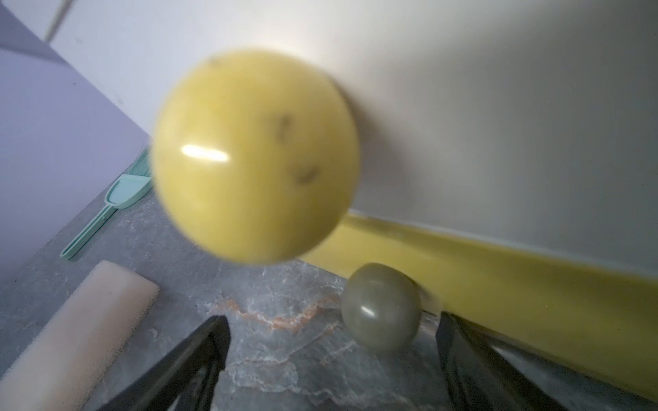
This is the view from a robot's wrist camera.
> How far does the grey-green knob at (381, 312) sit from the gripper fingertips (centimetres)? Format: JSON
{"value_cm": 2.8}
